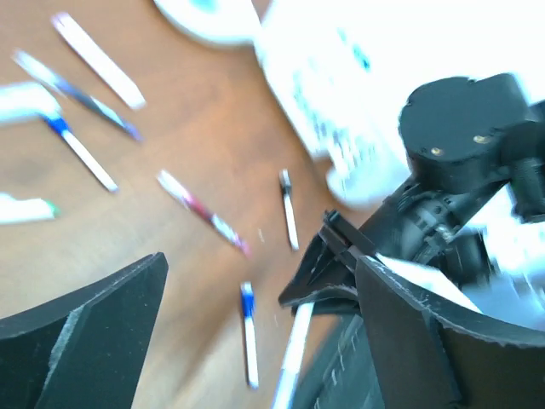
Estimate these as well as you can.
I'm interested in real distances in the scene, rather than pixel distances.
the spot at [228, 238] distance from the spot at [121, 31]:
322 mm
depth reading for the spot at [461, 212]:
241 mm
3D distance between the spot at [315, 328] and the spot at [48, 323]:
407 mm
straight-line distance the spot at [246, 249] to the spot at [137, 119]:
214 mm
